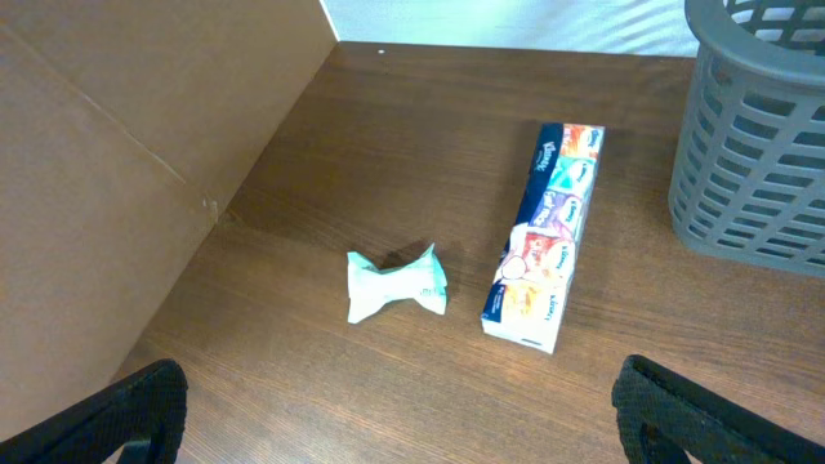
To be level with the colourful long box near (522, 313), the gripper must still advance 26.0 centimeters.
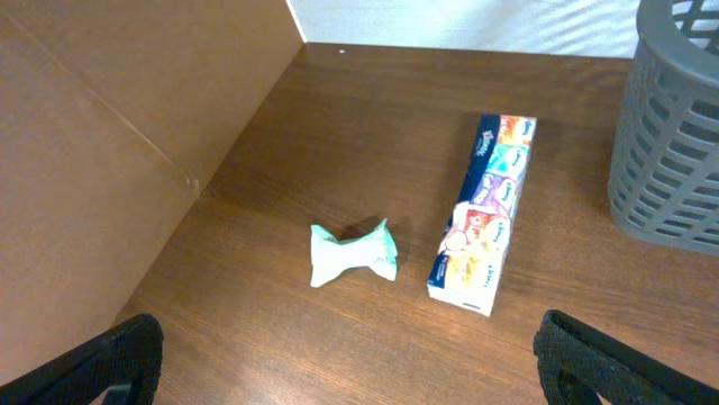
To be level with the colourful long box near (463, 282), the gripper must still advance 25.3 centimeters.
